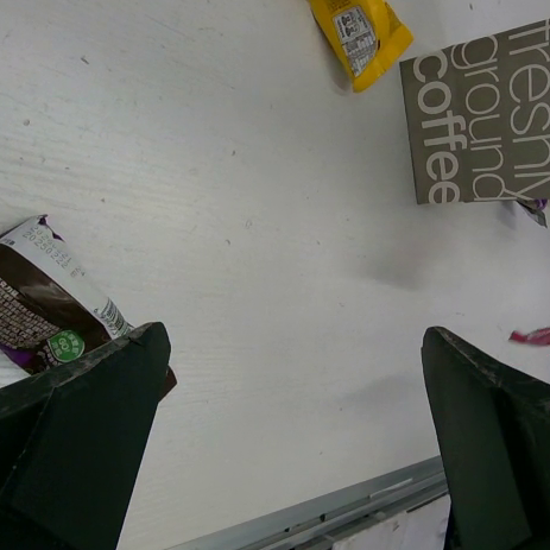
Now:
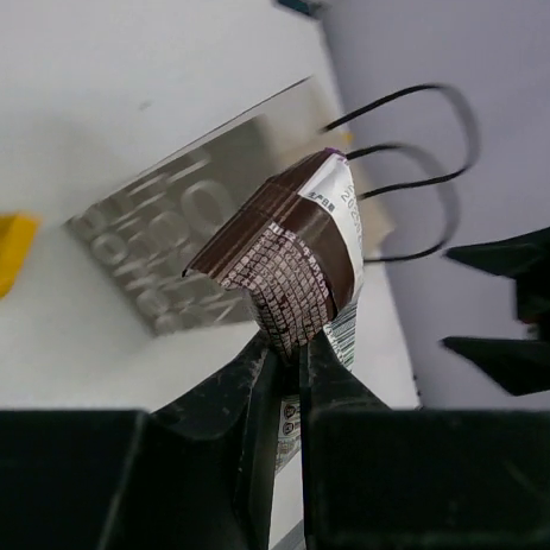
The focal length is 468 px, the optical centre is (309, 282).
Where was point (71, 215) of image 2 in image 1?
[408, 60]
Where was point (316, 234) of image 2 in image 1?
moved
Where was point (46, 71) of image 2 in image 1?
out of view
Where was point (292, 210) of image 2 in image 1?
moved
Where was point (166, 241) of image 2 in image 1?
[519, 95]
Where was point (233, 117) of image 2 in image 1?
hidden
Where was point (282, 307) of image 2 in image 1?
moved
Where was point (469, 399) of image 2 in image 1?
out of view
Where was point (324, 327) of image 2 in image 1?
moved
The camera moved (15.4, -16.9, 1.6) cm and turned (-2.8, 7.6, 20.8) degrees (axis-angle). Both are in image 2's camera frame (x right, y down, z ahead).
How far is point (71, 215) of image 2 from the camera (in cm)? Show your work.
Match in image 1: (408, 60)
Lens distortion: small
Corrected for the turn = (408, 60) rotated by (2.8, -7.6, -20.8) degrees = (257, 23)
Parallax in y = 23 - 215 = -192 px
Pixels from centre = 23 - 282 = -259 px
Depth = (focal length × move down - pixels from centre × move ahead) / parallax = (468 × (-16.9) - (-259) × 1.6) / (-192) = (-7909.2 - (-414.4)) / (-192) = -7494.8 / (-192) = 39.0 cm
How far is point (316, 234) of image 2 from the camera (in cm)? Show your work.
Match in image 1: it moved, so can't triangulate
Estimated depth ≈ 11.7 cm
